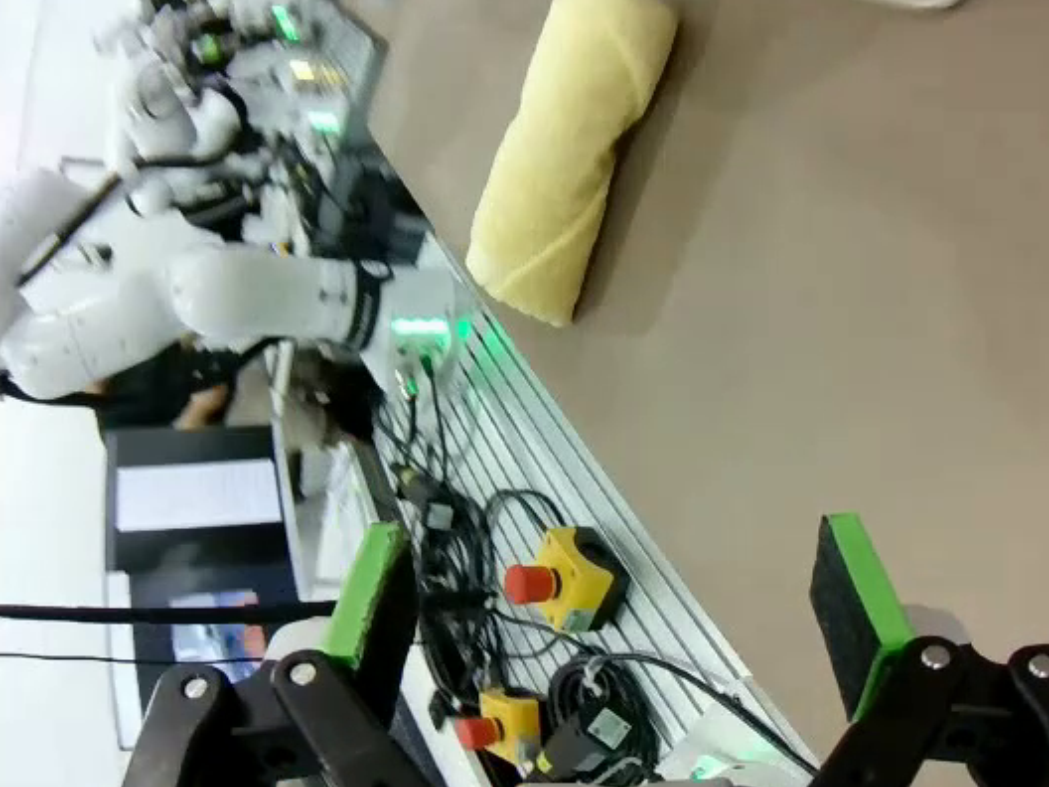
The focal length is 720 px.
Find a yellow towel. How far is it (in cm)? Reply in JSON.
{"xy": [569, 138], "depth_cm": 41.5}
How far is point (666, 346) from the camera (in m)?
0.414
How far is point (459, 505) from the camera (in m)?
0.920
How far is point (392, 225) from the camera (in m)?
2.135
